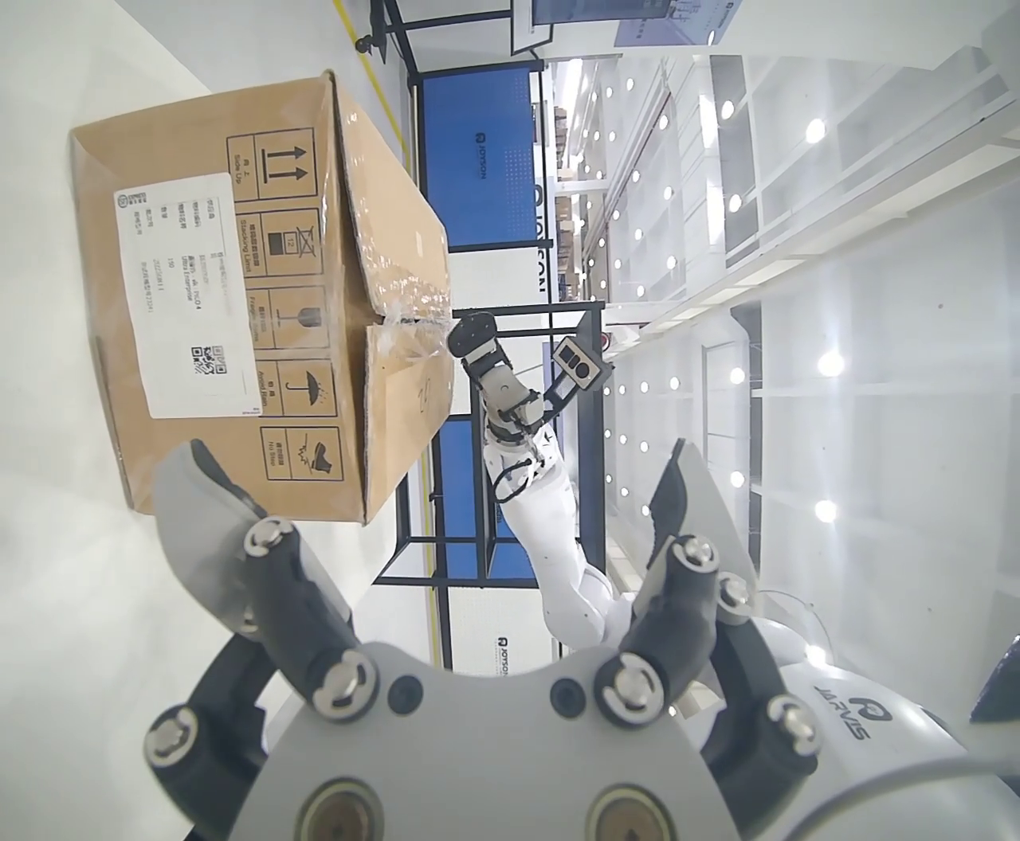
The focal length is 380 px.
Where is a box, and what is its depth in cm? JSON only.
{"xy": [240, 303], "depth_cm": 20.2}
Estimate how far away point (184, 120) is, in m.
0.178
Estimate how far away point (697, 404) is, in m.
5.198
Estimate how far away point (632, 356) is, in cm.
612.8
